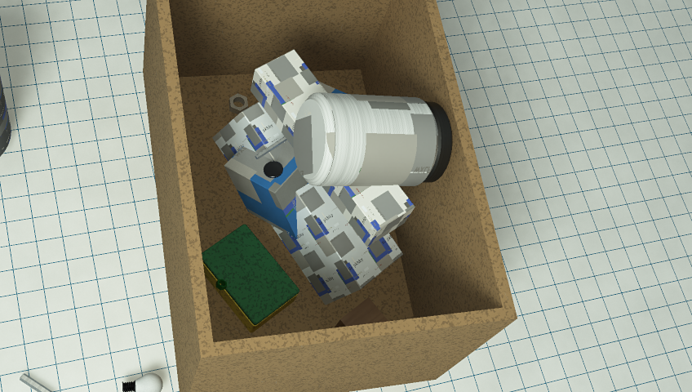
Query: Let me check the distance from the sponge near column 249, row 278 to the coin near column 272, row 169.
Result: 4.8 in.
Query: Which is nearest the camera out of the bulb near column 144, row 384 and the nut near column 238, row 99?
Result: The bulb.
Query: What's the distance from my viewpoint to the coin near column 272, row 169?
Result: 34.4 in.
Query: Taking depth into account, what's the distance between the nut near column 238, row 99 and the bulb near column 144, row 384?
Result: 13.1 in.
